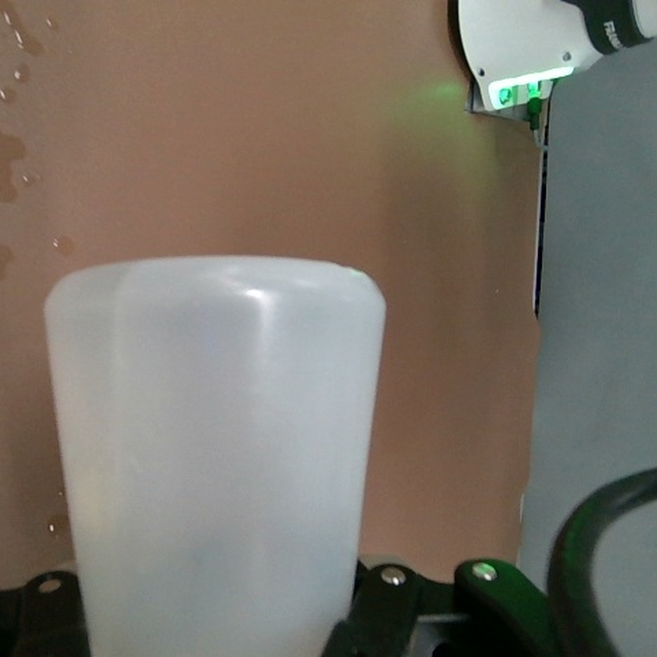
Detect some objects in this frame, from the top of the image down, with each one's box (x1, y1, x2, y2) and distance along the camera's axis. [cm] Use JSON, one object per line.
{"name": "water droplet", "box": [52, 235, 75, 256], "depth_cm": 29.7}
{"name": "water droplet", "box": [47, 513, 70, 538], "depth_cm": 31.4}

